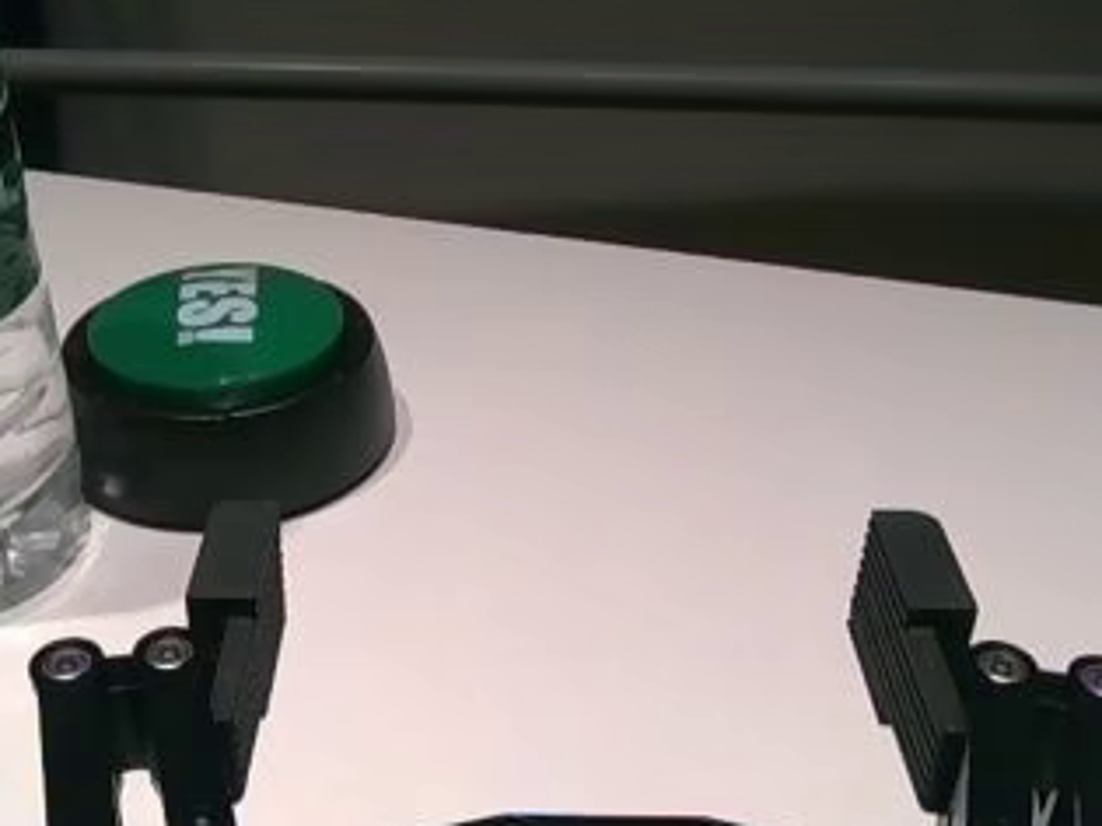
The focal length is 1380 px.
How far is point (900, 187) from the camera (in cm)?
94.7
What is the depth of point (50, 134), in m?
1.032
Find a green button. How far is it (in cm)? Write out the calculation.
Position in the image: (218, 334)
Edge pixels: (89, 336), (341, 336)
Span in pixels = 341 - 89 = 252 px
True span: about 6.3 cm
Depth = focal length * true span / span in pixels = 1380 * 6.3 / 252 = 34.5 cm
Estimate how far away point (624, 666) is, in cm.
29.4
